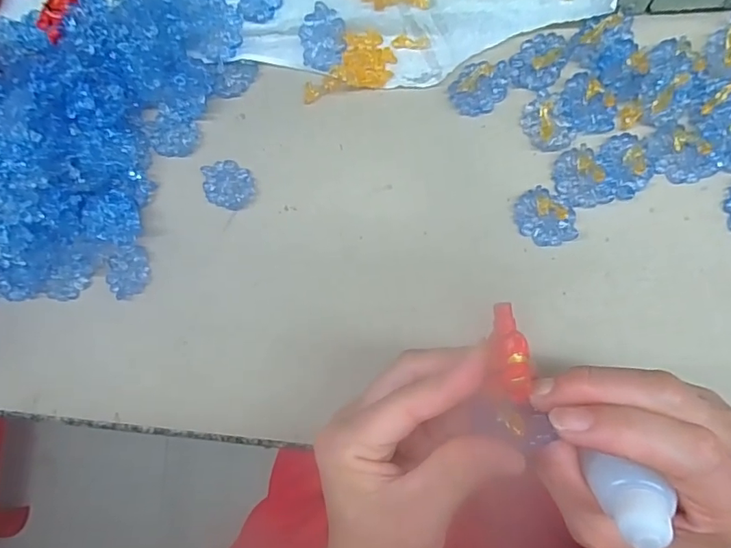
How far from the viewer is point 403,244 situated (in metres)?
0.318

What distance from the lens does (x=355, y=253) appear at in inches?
12.62

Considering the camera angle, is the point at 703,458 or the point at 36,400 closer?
the point at 703,458

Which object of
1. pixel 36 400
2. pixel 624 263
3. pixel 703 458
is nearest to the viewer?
pixel 703 458

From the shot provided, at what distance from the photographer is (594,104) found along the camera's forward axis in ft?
1.005

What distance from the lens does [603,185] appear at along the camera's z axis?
300 millimetres

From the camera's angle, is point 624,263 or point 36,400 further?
point 36,400

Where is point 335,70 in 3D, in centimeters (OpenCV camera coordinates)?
(-2.0, -13.4, 33.0)

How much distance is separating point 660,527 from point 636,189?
20.3cm

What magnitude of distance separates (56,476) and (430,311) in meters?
1.176

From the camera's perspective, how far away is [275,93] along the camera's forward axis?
0.339 metres

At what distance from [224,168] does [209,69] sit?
6.6cm

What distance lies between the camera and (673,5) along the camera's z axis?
0.305 meters

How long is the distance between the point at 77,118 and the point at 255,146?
114mm

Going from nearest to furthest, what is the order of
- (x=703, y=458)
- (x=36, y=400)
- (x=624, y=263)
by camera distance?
(x=703, y=458) → (x=624, y=263) → (x=36, y=400)

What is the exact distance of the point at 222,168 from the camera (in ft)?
1.099

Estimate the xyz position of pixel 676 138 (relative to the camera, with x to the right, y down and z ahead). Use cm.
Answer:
(18.2, -7.9, 30.0)

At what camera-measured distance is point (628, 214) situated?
0.299m

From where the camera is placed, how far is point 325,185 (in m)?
0.328

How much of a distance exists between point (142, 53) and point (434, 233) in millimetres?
223

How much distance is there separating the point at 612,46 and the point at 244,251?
259 mm

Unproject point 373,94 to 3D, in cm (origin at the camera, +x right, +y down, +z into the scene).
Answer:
(0.4, -11.7, 32.9)
